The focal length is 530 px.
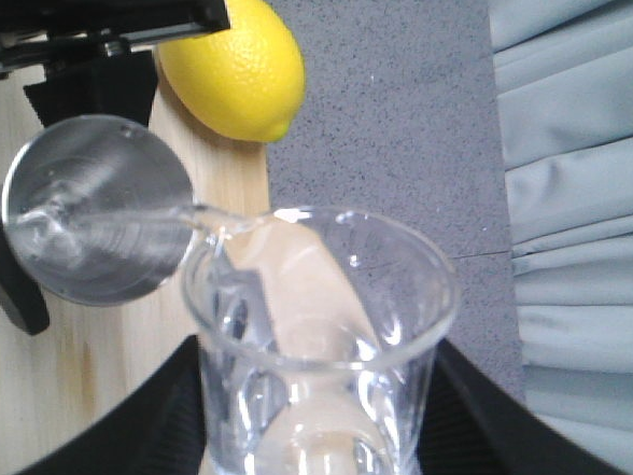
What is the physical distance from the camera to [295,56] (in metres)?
0.26

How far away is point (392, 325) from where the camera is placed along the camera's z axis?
117 mm

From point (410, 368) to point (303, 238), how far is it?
0.03 meters

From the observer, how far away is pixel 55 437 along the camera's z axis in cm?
23.7

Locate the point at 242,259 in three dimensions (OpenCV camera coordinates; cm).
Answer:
(-1.4, 0.4, 10.3)

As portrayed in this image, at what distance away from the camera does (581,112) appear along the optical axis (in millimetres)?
491

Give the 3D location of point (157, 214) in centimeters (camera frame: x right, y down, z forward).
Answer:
(-4.3, -0.6, 14.2)

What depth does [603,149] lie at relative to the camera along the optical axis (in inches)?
19.19

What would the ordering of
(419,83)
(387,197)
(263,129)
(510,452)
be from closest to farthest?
(510,452) → (263,129) → (387,197) → (419,83)

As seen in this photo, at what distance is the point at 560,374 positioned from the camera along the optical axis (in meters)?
0.53

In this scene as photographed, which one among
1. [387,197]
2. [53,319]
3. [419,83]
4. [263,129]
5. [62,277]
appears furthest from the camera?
[419,83]

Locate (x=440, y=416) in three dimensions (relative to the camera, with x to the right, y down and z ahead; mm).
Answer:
(22, 32, 94)

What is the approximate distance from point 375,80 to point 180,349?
1.179 ft

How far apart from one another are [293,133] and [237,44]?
0.12 meters

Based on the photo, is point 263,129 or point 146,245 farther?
point 263,129

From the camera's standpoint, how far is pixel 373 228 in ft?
0.39

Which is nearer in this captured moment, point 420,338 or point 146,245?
point 420,338

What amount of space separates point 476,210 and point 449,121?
9.0 centimetres

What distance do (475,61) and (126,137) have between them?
1.548ft

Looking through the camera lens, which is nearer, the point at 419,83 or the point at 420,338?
the point at 420,338

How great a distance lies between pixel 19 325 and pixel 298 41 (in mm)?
283

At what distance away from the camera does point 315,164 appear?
377mm

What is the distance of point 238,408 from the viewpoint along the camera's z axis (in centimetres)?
9.9
